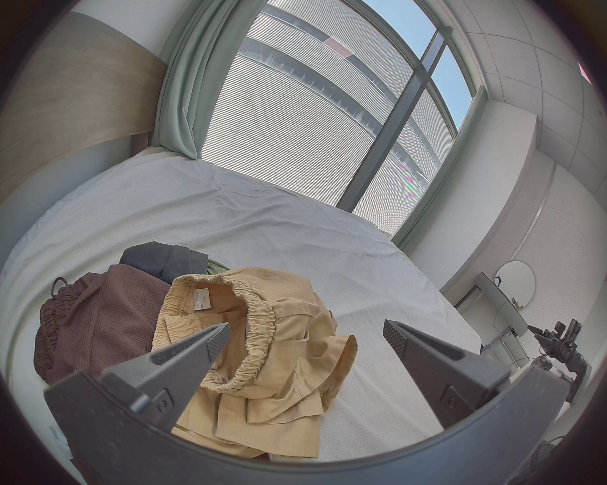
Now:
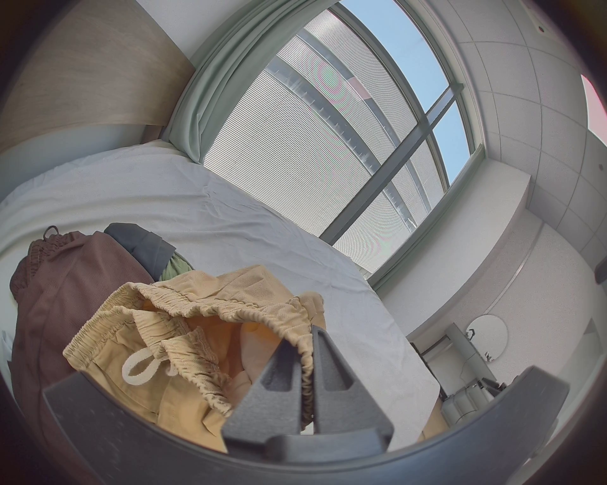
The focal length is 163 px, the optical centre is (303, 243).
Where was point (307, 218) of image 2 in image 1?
[318, 190]
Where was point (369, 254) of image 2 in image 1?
[389, 216]
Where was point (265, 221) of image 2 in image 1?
[283, 202]
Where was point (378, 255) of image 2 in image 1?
[397, 214]
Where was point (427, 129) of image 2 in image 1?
[425, 76]
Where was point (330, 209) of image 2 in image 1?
[342, 176]
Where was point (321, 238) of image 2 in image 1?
[339, 206]
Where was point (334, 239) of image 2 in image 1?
[352, 206]
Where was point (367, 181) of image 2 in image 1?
[372, 142]
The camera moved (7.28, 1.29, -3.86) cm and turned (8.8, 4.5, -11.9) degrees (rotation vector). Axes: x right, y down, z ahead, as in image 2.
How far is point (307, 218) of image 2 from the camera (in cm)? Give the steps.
Same point in image 1: (318, 190)
Lens distortion: small
Without the rotation = (318, 190) rotated by (-8.8, -4.5, 11.9) degrees = (313, 219)
Parallax in x = 313 − 307 = 6 px, too small to triangulate
Estimated depth ≈ 152.0 cm
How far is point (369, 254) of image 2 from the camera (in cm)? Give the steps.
Same point in image 1: (389, 216)
Lens distortion: too large to triangulate
Estimated depth ≈ 192.3 cm
